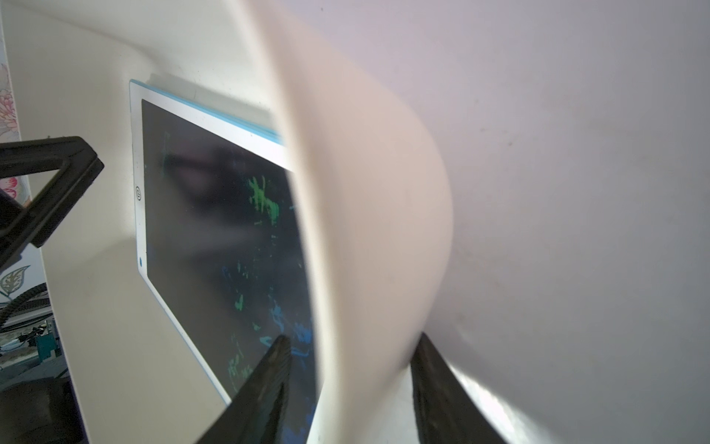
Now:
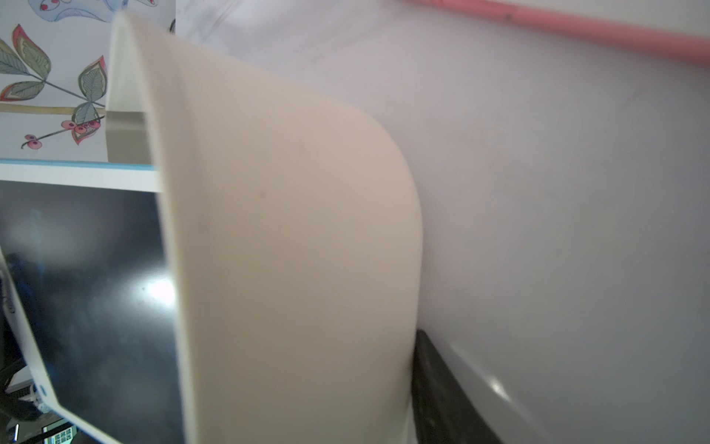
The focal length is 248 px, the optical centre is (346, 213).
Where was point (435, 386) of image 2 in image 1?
on the gripper
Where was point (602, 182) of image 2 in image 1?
out of view
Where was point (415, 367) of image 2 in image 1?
on the gripper
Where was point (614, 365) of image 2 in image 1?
out of view
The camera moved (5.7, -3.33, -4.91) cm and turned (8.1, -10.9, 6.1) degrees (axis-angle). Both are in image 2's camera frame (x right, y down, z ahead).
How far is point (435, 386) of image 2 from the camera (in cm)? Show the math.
In image 1: it moves with the camera, so can't triangulate
Estimated depth ~ 6.8 cm
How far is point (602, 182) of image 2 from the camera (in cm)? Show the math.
In image 1: out of view, so can't triangulate
Estimated depth ~ 5.5 cm
